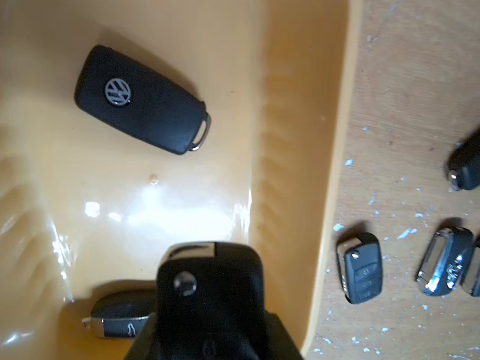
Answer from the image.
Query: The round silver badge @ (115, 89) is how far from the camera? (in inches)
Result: 5 inches
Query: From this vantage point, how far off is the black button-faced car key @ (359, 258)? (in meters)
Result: 0.22 meters
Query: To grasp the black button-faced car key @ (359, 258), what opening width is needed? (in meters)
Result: 0.04 meters
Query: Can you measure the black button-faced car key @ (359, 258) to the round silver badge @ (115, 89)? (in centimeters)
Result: 22 centimeters
